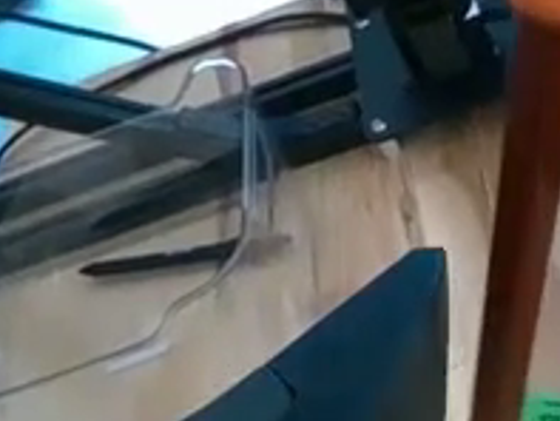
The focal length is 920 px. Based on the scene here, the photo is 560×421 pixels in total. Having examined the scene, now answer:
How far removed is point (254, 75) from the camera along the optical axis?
707mm

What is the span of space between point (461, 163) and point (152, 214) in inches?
8.44

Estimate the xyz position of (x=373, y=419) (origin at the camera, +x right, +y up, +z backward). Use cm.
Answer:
(0.7, -1.5, -6.9)

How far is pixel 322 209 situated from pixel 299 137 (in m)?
0.055

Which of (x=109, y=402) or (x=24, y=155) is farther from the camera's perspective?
(x=24, y=155)

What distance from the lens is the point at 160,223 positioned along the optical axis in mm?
648

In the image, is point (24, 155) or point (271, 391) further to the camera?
point (24, 155)

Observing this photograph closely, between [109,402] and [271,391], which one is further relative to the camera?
[109,402]

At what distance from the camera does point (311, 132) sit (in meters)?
0.615

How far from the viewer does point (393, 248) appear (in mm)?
547

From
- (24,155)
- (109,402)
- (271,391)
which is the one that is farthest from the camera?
(24,155)

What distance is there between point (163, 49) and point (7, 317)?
24.2 cm

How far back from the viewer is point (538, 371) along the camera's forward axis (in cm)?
45.4

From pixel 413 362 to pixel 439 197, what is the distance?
0.482m

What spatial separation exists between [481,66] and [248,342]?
21.6 centimetres

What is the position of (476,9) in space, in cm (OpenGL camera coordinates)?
(11.7, 12.1, -54.2)

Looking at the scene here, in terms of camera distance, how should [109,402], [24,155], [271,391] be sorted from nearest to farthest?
1. [271,391]
2. [109,402]
3. [24,155]

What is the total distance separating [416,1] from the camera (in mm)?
527

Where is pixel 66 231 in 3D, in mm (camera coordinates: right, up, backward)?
(-138, -12, -676)

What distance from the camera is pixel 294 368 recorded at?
0.077m

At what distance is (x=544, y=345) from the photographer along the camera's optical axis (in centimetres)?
46.1

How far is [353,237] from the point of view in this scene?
22.30 inches

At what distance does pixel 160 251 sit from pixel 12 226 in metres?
0.118
